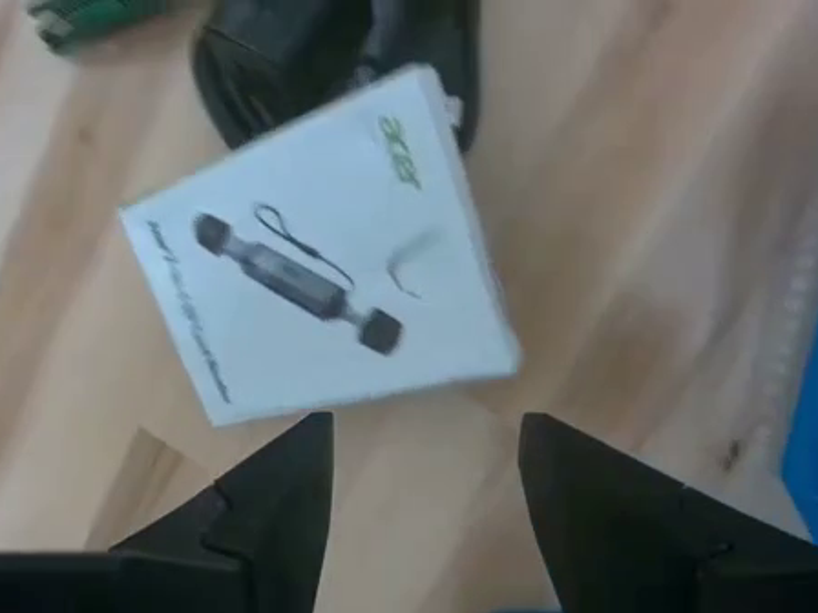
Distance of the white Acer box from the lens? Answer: Around 174 millimetres
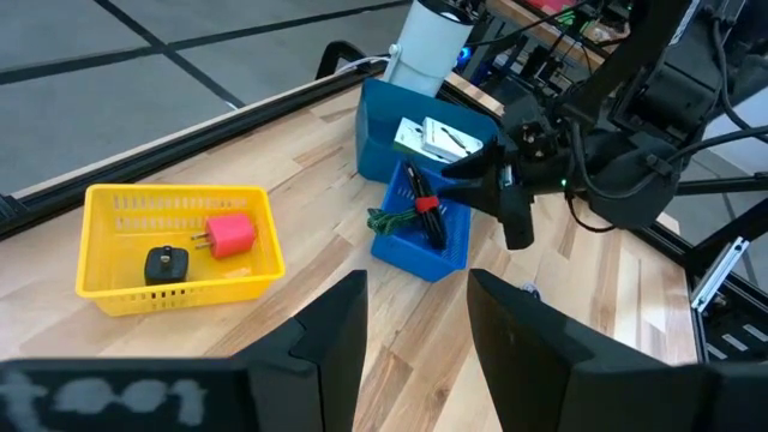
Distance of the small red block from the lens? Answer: Around 382 millimetres
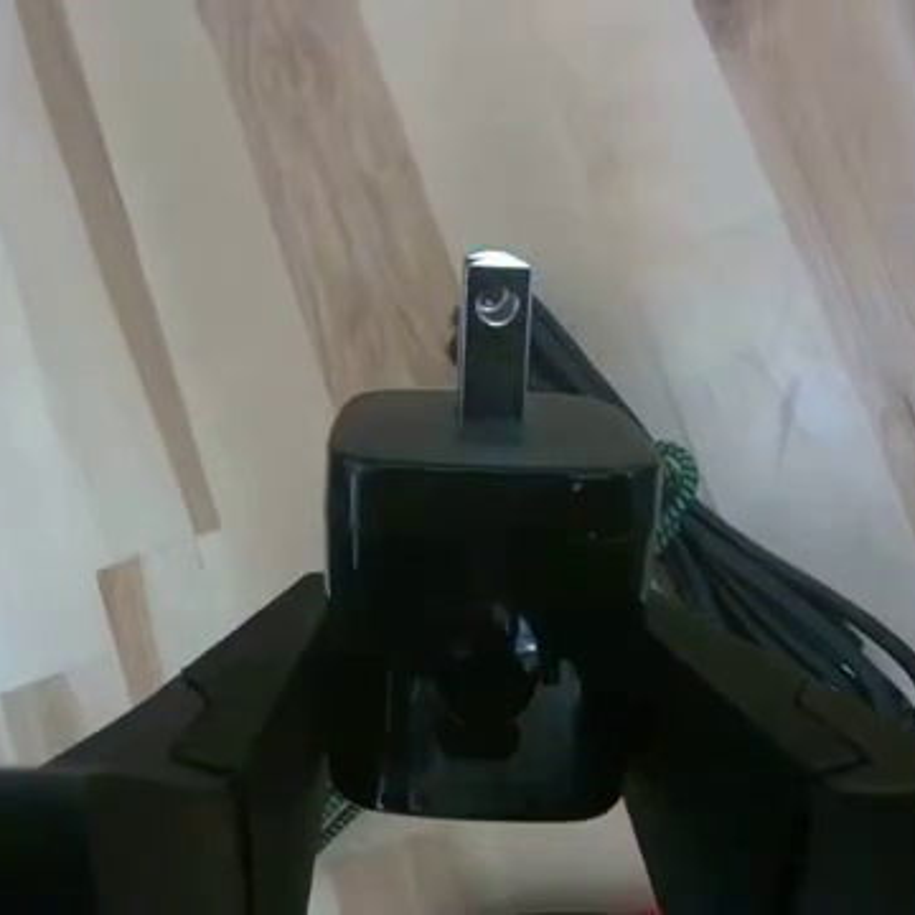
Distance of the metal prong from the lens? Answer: Around 81 millimetres
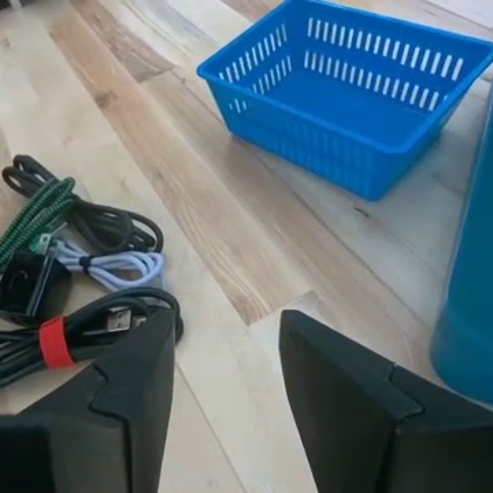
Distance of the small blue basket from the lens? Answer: Around 349 millimetres
